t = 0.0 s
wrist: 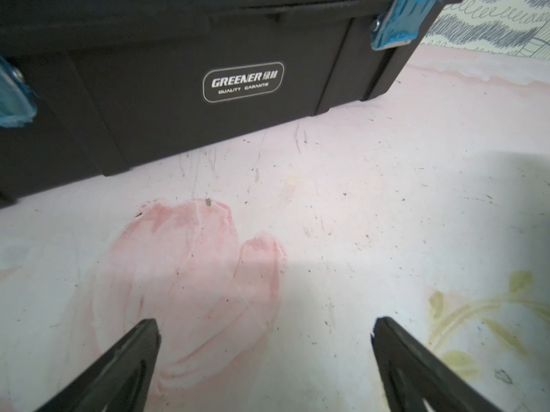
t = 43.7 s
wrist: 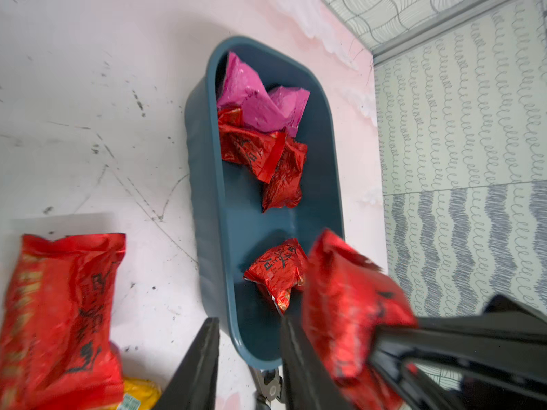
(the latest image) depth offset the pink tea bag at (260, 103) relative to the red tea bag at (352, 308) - 10.4 cm
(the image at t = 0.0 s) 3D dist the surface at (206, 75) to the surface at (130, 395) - 14.6 cm
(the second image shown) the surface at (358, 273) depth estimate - 10.5 cm
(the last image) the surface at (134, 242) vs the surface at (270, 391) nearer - The surface at (134, 242)
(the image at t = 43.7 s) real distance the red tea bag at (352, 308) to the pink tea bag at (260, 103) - 16.7 cm
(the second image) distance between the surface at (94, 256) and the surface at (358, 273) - 15.4 cm
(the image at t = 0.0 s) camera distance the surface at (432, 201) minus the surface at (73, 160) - 6.2 cm
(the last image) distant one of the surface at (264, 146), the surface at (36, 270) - The surface at (264, 146)
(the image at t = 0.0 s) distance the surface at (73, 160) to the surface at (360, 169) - 21.2 cm
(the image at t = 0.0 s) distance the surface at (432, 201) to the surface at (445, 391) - 17.0 cm
